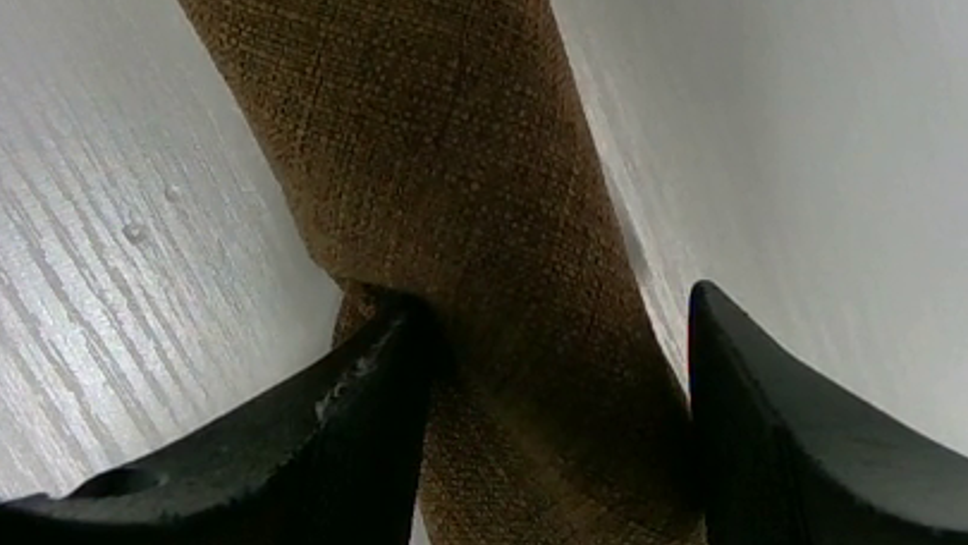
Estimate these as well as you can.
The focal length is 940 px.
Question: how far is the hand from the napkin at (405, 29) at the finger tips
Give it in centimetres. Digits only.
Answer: 4.9

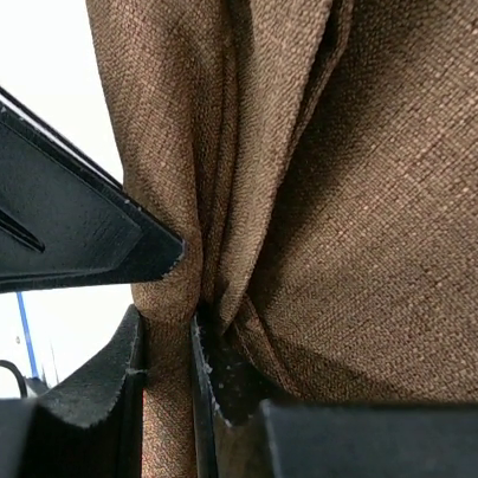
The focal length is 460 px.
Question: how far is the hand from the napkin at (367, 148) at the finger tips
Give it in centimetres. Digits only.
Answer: 8.1

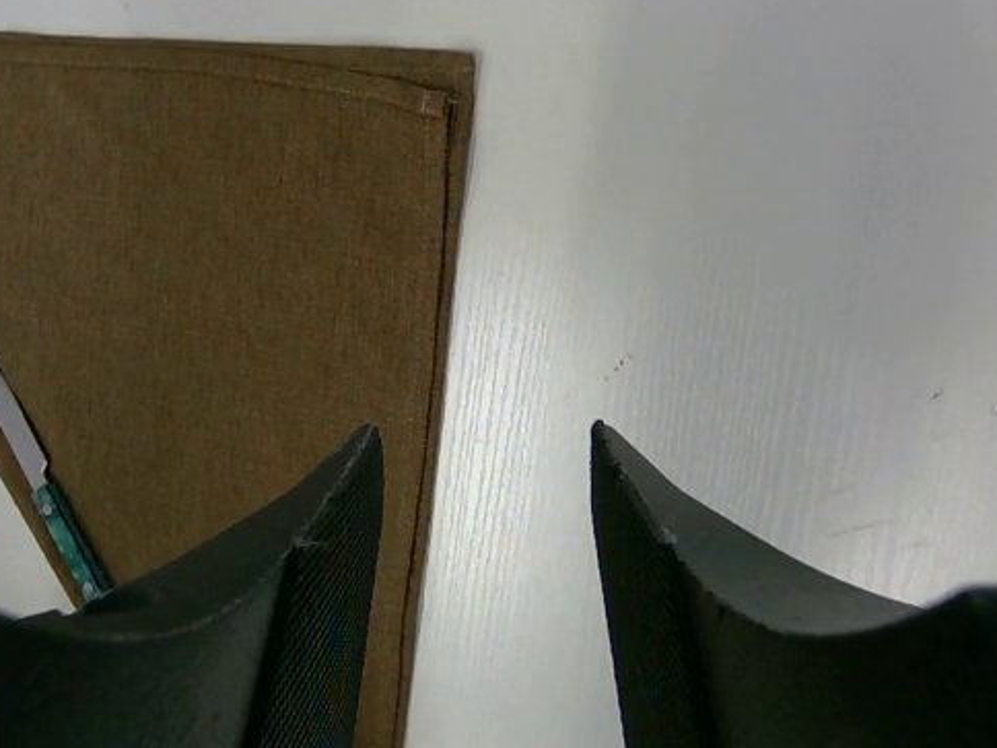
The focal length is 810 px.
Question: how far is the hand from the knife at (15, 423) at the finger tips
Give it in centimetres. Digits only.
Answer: 37.4

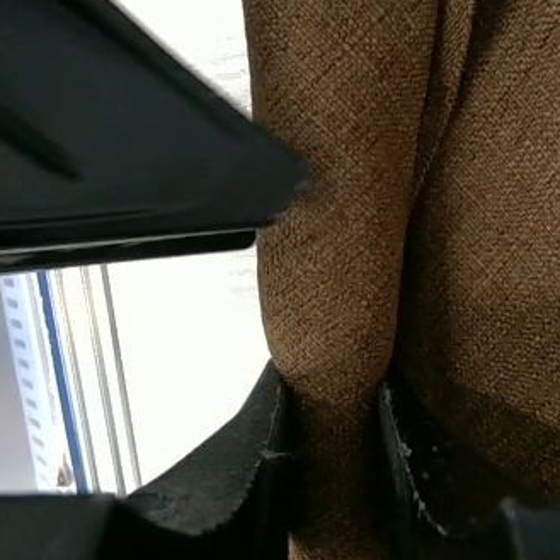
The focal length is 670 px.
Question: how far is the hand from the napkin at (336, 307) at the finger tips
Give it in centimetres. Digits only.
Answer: 3.2

